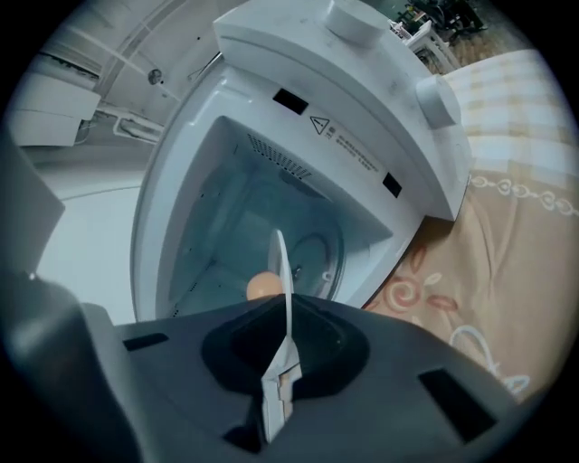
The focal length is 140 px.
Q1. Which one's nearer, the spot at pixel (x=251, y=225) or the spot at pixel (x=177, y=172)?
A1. The spot at pixel (x=177, y=172)

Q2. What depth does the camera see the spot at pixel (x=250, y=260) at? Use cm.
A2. 40.3 cm

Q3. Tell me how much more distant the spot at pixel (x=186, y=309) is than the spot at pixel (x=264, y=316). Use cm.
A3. 13.4 cm

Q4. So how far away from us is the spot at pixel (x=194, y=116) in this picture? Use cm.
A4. 8.7 cm

